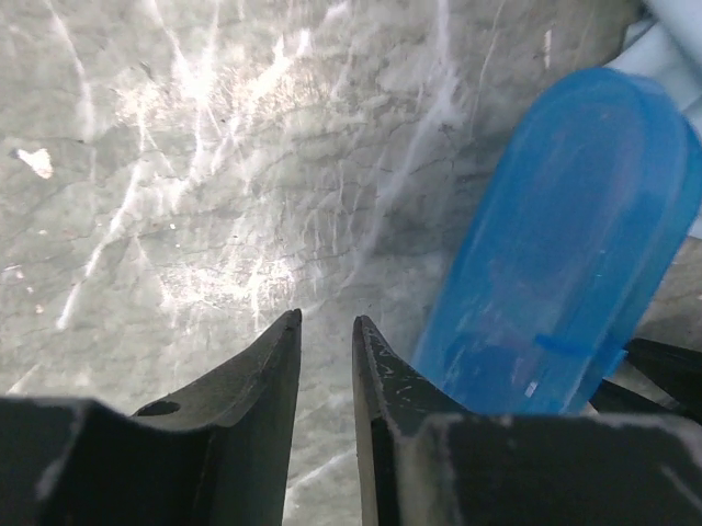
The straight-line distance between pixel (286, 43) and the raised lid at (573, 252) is 110 mm.
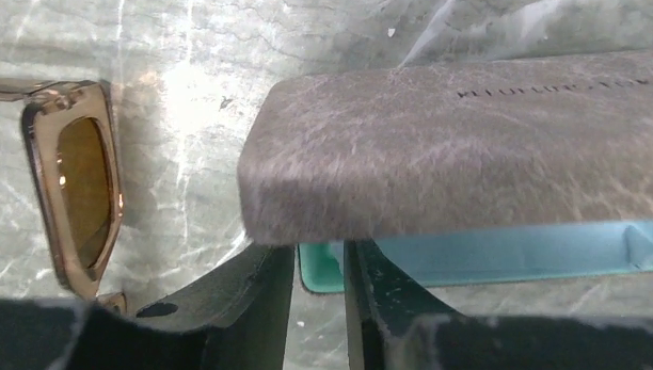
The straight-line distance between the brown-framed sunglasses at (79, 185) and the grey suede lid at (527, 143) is 134 mm.
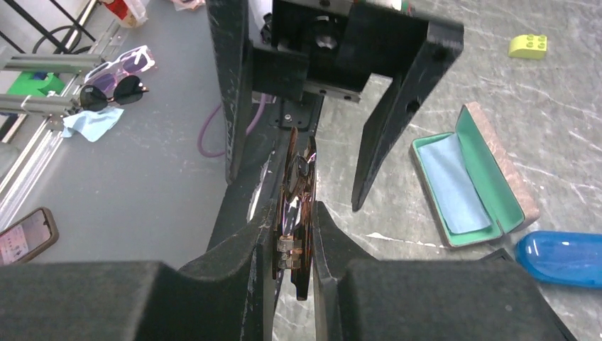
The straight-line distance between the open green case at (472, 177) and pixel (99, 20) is 2579 mm.
